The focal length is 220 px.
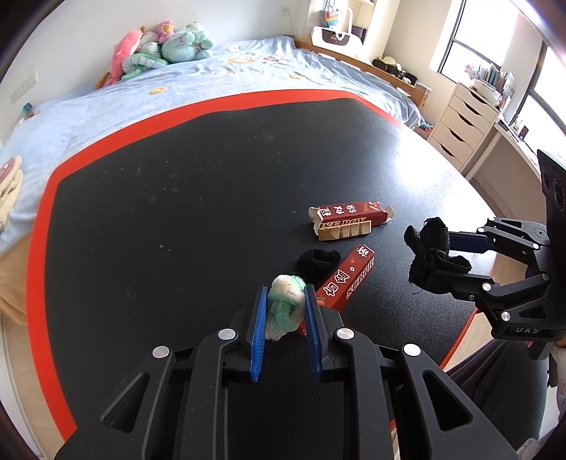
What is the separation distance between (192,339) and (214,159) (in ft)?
0.650

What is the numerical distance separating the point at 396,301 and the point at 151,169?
304mm

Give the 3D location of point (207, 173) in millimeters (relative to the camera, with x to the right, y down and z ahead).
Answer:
(-88, -74, 225)

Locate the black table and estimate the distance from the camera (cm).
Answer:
(177, 212), 19.2 cm

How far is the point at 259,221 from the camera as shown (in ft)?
0.655

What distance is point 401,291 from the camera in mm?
179

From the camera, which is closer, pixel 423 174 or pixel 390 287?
pixel 390 287

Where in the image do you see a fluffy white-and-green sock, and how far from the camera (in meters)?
(285, 306), 0.112 meters

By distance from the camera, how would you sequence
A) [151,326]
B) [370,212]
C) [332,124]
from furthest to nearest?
[332,124] > [370,212] > [151,326]

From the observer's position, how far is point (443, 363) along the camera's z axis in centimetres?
14.1

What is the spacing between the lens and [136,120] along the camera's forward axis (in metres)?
0.396

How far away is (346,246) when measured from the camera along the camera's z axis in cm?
19.8

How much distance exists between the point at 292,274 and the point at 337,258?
38 millimetres

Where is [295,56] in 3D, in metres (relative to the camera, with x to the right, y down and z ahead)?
(0.058, -1.085, 0.951)

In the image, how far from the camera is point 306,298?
108 mm

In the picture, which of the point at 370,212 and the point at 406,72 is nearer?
the point at 370,212

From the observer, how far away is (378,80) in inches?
30.19

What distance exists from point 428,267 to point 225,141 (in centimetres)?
27.2

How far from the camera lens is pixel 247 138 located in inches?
10.63
